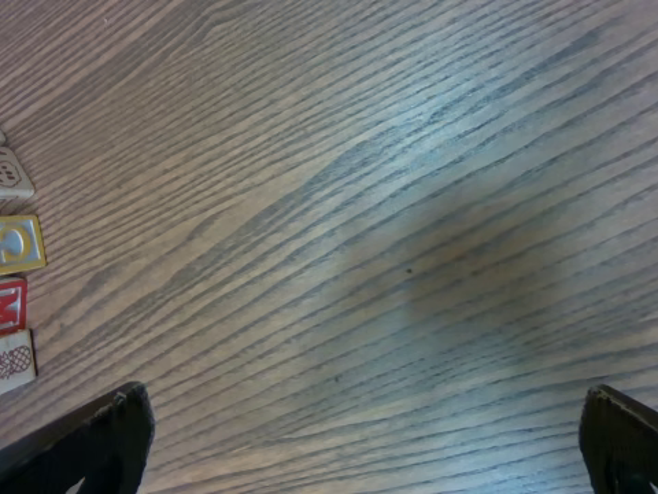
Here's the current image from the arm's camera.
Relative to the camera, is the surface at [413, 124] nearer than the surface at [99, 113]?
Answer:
yes
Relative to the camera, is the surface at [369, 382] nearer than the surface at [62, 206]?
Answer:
yes
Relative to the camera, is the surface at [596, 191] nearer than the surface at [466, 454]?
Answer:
yes
